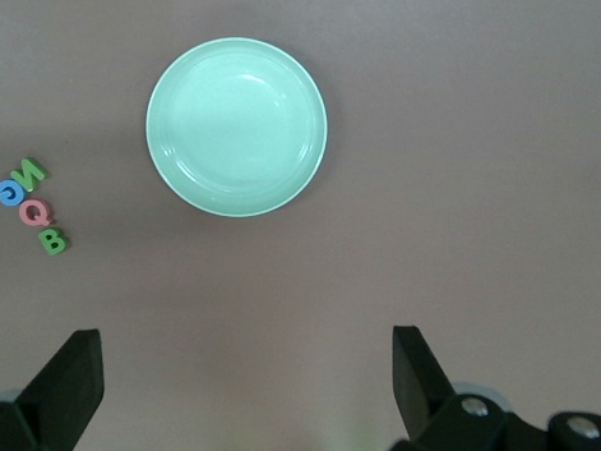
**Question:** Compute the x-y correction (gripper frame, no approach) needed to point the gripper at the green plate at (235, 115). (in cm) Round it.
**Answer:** The gripper should go 4 cm left and 6 cm up.

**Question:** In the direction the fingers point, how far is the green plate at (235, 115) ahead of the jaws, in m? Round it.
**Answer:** Approx. 0.41 m.

